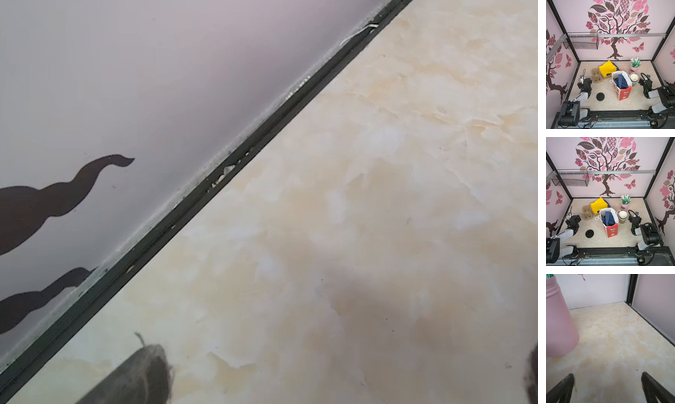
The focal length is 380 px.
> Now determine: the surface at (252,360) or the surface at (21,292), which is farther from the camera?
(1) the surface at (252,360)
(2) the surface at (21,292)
2
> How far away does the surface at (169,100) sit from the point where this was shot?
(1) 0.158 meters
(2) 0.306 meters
2
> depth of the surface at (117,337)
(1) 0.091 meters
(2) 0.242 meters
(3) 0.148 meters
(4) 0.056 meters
2
